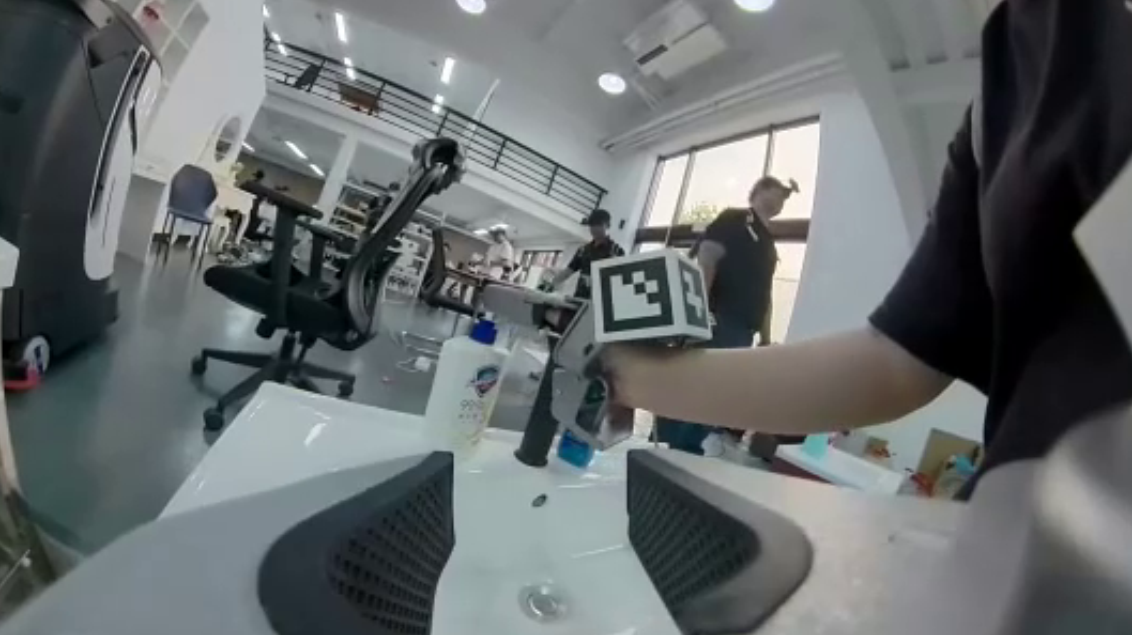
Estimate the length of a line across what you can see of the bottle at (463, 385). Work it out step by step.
Actual size ~ 7.5 cm
Endpoints: (435, 378), (497, 395)
Size in the image = sqrt((497 - 435)**2 + (395 - 378)**2) = 64 px
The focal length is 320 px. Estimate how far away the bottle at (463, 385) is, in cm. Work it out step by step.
Distance = focal length * actual size / size in the image = 320 * 7.5 / 64 = 37.5 cm
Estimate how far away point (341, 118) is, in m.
4.574
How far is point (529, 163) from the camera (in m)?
6.458
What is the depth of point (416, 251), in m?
6.119
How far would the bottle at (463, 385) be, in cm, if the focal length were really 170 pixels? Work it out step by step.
Distance = focal length * actual size / size in the image = 170 * 7.5 / 64 = 19.9 cm
